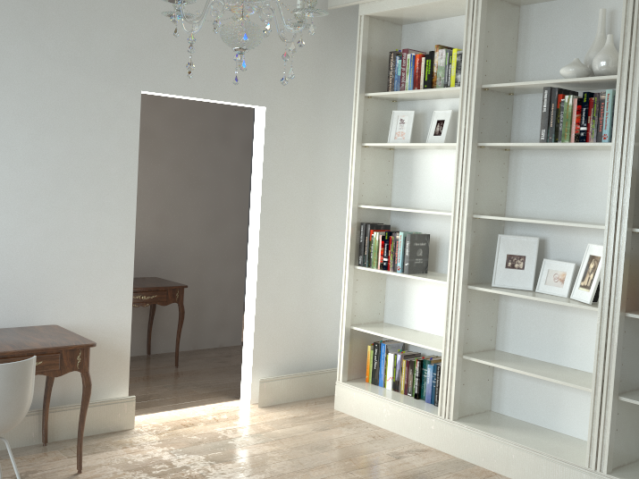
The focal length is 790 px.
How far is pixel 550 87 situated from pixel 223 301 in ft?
12.7

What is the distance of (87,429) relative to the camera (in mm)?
4541

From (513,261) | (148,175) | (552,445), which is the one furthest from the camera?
(148,175)

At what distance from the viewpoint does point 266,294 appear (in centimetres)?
538

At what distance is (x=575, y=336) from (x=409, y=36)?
229cm

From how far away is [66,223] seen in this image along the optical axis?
4.45m

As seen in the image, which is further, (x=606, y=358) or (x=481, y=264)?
(x=481, y=264)

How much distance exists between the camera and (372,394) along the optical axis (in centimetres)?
509

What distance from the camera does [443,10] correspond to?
489 cm

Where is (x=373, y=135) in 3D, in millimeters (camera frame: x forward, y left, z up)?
(5329, -361, 701)

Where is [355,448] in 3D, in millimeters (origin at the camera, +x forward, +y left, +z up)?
(4605, -208, -1211)

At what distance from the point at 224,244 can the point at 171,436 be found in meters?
2.68

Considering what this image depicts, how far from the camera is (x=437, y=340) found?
4979mm

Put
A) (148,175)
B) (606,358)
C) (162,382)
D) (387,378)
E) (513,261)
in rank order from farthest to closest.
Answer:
(148,175) > (162,382) > (387,378) > (513,261) > (606,358)

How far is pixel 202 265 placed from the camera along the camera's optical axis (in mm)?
6933

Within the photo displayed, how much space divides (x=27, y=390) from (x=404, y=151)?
2.99m

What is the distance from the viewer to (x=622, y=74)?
3.77 m

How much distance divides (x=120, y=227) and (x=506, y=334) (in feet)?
7.81

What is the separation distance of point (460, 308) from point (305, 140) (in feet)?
5.56

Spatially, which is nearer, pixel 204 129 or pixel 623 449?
pixel 623 449

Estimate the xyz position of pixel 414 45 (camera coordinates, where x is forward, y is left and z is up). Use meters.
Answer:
(5.33, -0.64, 1.31)

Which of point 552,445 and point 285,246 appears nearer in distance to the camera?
point 552,445

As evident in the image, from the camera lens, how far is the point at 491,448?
436 centimetres
